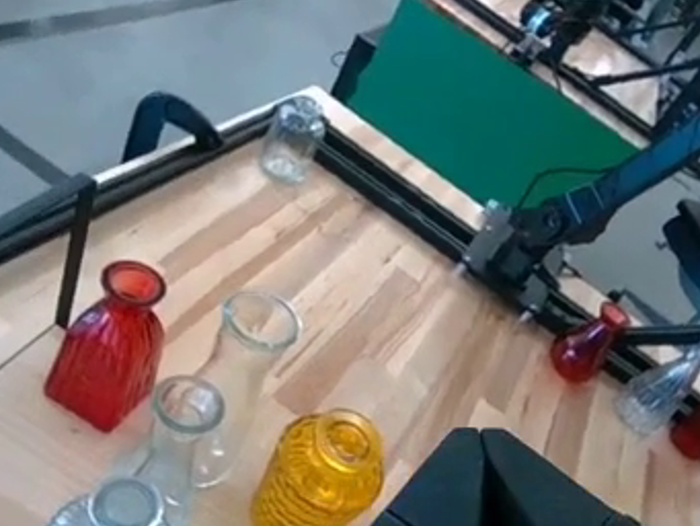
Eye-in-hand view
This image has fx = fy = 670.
Depth reading at the yellow vase located at (323, 481)? 403 millimeters.
Depth reading at the red vase located at (103, 370)? 418 millimeters.
will need to grip the red vase located at (103, 370), how wide is it 61 millimeters.
